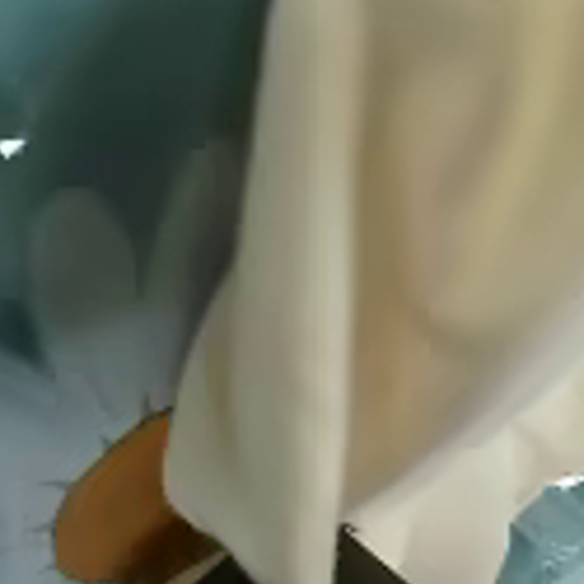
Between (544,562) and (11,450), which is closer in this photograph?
(11,450)

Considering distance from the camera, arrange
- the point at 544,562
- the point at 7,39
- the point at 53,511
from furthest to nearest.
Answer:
1. the point at 544,562
2. the point at 53,511
3. the point at 7,39

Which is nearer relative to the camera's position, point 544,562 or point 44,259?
point 44,259

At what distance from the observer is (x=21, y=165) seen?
0.125 m

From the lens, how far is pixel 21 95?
4.70 inches

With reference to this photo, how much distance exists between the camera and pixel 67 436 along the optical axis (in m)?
0.155

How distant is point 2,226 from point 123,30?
2.6 centimetres

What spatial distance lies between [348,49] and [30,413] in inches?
2.48

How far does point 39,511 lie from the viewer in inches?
6.34

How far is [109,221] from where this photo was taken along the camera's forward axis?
13.8 cm

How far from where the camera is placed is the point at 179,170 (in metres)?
0.140

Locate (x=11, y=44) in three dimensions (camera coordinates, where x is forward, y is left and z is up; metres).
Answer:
(0.115, 0.028, 0.025)

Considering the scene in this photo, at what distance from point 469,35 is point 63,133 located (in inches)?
2.53

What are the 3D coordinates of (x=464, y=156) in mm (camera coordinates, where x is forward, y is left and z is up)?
(175, -27, 21)

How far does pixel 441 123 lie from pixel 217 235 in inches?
1.60

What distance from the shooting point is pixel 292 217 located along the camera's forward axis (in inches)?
5.99

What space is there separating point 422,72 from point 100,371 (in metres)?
0.061

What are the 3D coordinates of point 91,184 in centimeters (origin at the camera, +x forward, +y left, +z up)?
(13.3, 2.3, 1.2)

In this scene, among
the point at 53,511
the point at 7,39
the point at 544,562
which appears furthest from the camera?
the point at 544,562

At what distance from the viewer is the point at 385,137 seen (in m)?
0.163

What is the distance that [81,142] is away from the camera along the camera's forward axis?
128 millimetres
